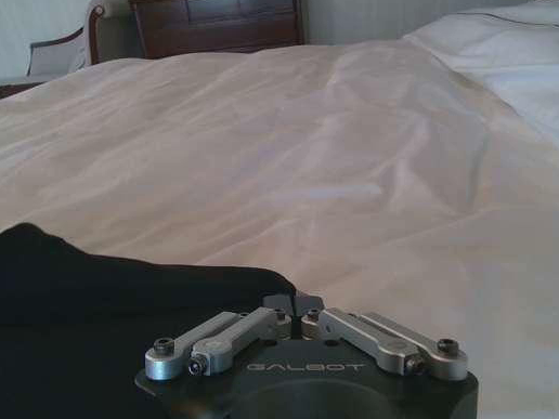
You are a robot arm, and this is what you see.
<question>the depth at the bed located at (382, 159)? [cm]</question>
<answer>Approx. 45.8 cm</answer>
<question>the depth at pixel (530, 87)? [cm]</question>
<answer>Approx. 52.2 cm</answer>
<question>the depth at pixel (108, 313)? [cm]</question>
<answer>Approx. 26.5 cm</answer>
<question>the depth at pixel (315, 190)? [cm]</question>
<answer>Approx. 42.0 cm</answer>
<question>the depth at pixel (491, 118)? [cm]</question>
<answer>Approx. 58.5 cm</answer>
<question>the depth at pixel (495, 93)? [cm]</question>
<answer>Approx. 63.7 cm</answer>
